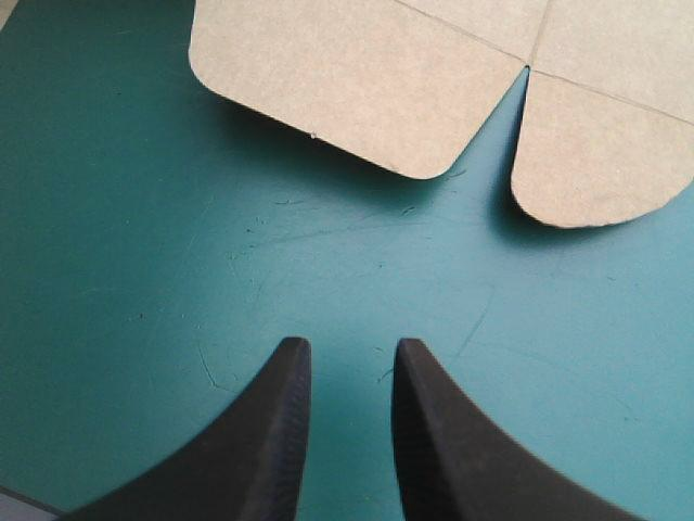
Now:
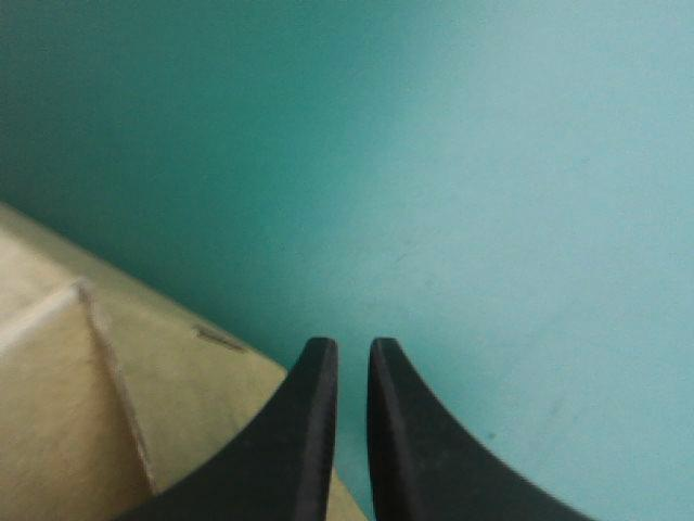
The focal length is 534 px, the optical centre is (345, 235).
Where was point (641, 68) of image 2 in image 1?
out of view
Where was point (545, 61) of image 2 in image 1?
out of view
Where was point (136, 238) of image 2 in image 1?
out of view
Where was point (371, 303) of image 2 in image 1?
out of view
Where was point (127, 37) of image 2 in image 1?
out of view
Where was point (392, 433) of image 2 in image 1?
on the gripper
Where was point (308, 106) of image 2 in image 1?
out of view
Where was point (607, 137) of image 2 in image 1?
out of view
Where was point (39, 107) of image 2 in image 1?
out of view
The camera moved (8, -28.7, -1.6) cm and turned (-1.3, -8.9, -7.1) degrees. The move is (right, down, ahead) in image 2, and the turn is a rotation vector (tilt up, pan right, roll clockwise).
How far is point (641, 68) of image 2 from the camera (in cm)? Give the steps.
Same point in image 1: out of view, so can't triangulate
Depth by eye ≈ 32.7 cm
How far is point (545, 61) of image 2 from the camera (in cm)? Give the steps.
Same point in image 1: out of view, so can't triangulate
Depth by eye ≈ 33.4 cm
